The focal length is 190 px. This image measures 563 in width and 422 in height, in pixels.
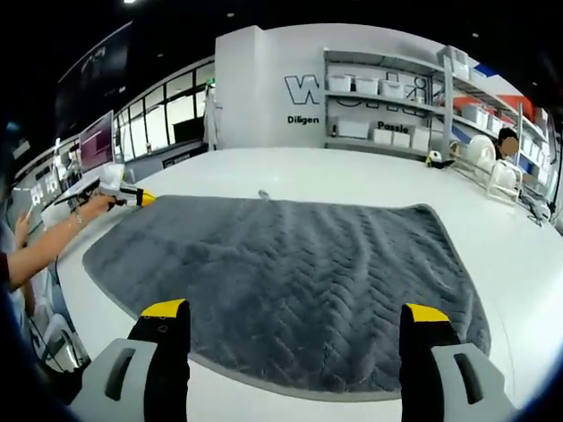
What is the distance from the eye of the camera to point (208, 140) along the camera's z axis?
2.511 meters

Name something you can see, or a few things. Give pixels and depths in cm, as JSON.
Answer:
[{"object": "table", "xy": [352, 175], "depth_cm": 56.6}, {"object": "towel", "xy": [289, 274], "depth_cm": 21.5}]

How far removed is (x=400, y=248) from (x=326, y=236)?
0.117 meters

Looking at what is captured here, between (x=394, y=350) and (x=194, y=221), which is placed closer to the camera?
(x=394, y=350)

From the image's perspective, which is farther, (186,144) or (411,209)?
(186,144)

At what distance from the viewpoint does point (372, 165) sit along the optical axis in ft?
2.276

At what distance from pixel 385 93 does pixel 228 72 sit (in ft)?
7.215

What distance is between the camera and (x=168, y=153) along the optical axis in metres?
2.092

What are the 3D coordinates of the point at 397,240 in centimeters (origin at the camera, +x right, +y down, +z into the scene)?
(18.0, 4.5, 25.1)

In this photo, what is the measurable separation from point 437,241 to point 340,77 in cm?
223.1

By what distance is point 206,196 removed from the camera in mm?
453

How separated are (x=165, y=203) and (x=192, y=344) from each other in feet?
1.337

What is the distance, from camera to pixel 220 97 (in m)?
2.421

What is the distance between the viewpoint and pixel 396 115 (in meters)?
2.033

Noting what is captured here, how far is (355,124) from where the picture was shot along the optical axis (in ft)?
6.684

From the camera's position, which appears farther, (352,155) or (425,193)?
(352,155)

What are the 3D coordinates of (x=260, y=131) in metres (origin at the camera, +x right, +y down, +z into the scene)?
(-0.313, -1.180, 2.633)

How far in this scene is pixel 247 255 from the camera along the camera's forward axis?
0.250m
